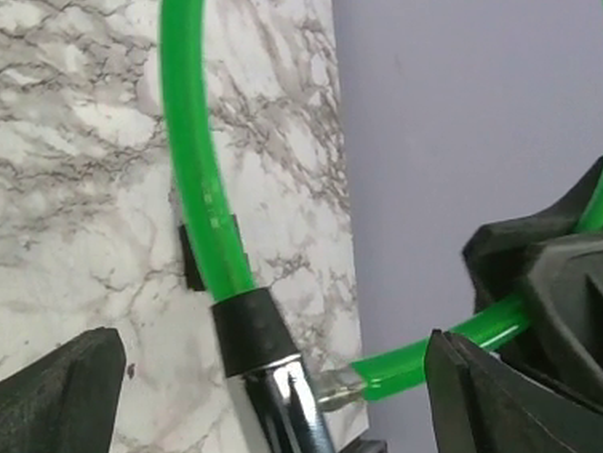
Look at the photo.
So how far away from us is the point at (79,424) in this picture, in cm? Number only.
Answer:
11.8
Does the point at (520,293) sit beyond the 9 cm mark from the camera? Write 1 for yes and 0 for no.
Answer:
1
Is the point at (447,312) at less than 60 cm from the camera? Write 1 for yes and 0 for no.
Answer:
0
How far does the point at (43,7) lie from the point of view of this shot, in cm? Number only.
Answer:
34.3
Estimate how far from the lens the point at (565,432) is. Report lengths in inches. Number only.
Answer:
3.3
